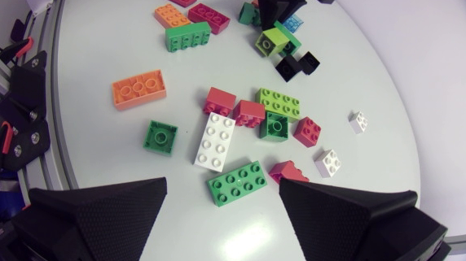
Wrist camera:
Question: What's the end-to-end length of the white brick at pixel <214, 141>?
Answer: 2.4 inches.

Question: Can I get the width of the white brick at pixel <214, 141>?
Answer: 1.2 inches.

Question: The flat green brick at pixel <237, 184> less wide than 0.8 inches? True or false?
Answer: False.

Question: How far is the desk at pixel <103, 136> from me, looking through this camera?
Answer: 7.5 inches.

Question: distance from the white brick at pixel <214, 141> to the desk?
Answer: 5.4 inches.

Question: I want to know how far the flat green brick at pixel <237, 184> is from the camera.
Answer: 7.8 inches.

